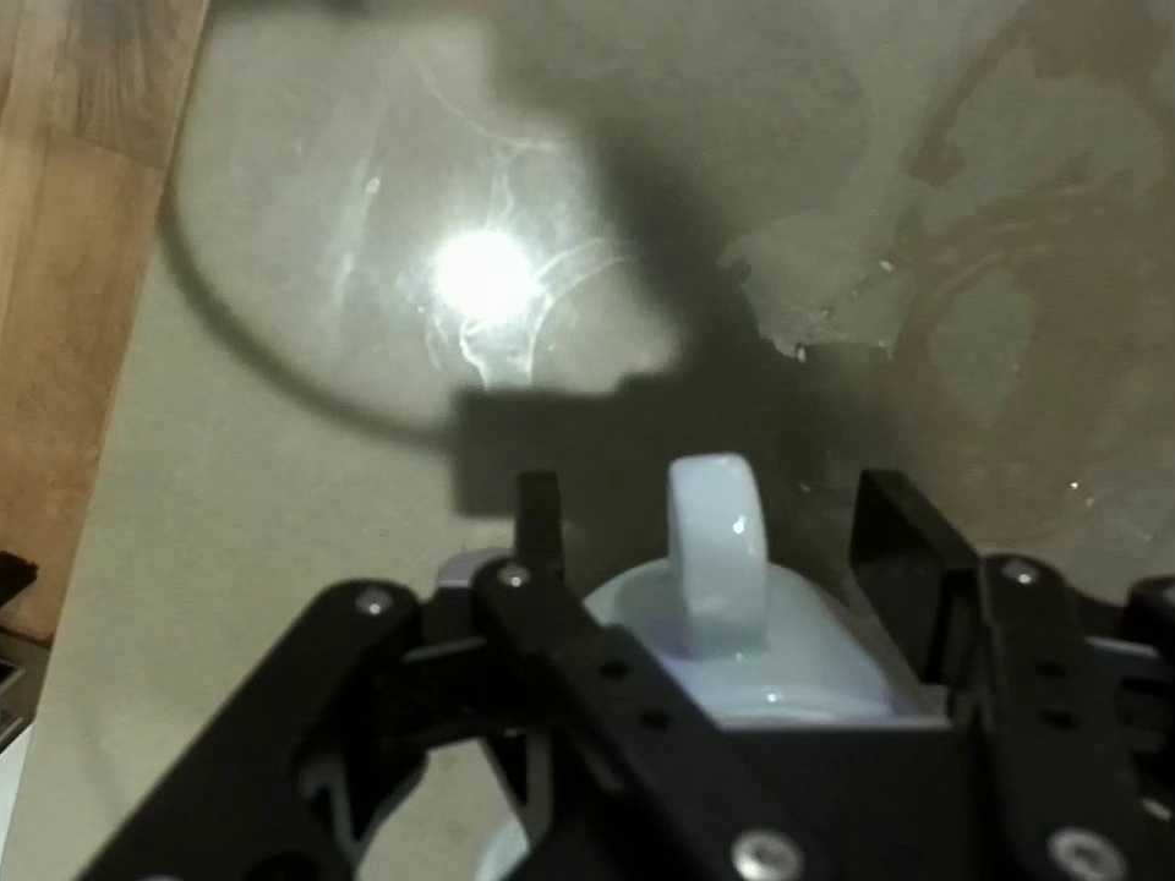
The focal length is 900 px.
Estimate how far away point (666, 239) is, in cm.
17.8
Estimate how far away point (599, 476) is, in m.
0.193
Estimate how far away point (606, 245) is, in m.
0.178
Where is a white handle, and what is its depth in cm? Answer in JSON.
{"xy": [717, 540], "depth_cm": 13.9}
